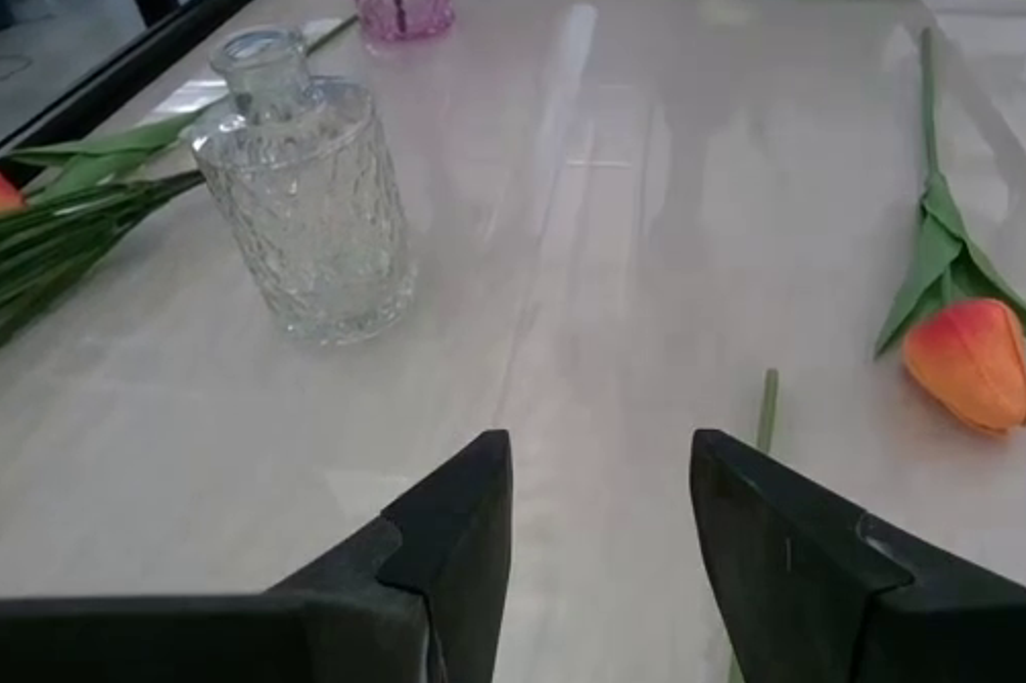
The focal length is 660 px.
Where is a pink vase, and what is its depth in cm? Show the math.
Location: (395, 5)
Endpoints: (358, 7), (450, 7)
Apparent size = 450 − 358 = 92 px
True size ≈ 6.3 cm
Depth = focal length × true size ÷ apparent size = 660 × 6.3 ÷ 92 = 45.2 cm
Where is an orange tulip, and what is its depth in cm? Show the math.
Location: (963, 350)
Endpoints: (947, 307), (1000, 435)
Apparent size = √((1000 − 947)² + (435 − 307)²) = 139 px
True size ≈ 4.3 cm
Depth = focal length × true size ÷ apparent size = 660 × 4.3 ÷ 139 = 20.4 cm
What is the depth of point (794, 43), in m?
0.424
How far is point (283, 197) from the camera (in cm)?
21.4
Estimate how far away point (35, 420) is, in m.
0.247
